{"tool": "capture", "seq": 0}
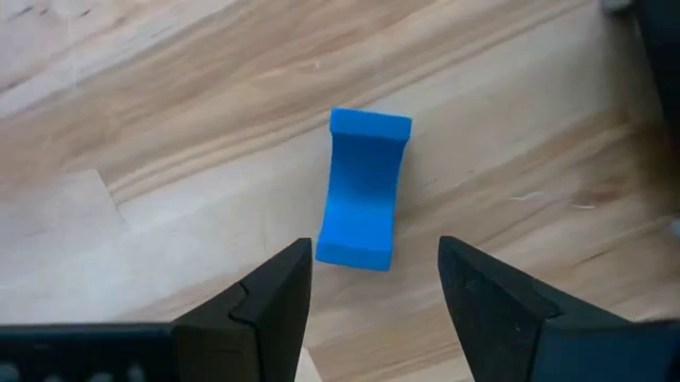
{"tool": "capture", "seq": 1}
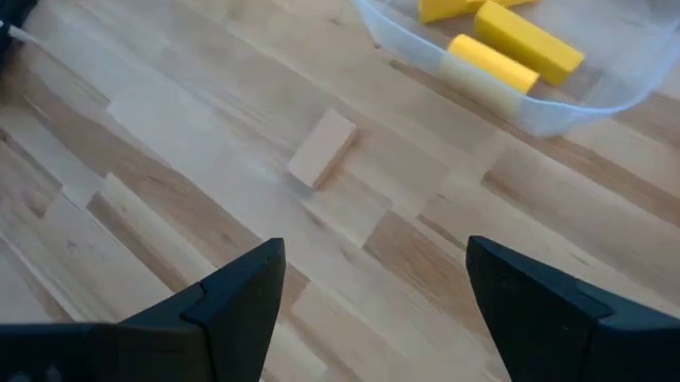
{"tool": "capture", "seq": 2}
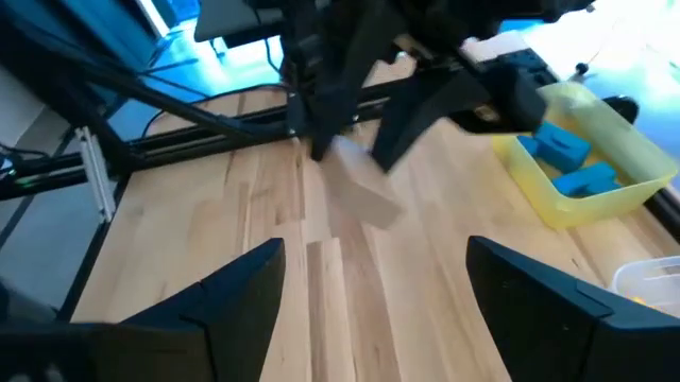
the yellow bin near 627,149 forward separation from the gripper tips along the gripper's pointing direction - 0.306 metres
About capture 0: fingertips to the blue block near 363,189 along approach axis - 0.040 metres
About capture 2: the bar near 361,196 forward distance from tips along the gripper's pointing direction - 0.076 metres
